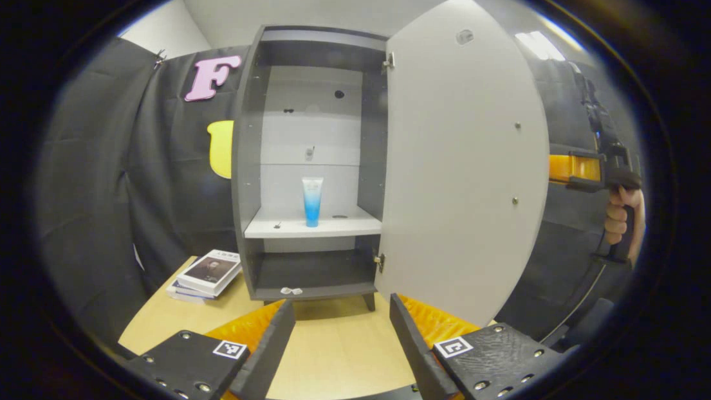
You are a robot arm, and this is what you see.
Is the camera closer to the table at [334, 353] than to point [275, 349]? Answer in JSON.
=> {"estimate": false}
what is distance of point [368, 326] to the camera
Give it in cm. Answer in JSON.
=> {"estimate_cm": 52.5}
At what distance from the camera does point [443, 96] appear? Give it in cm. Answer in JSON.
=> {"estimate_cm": 29.0}
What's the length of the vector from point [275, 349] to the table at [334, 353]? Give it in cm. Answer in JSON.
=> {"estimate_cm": 48.4}
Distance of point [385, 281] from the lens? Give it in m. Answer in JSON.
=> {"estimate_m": 0.507}
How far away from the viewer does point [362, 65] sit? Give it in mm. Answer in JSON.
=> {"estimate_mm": 630}
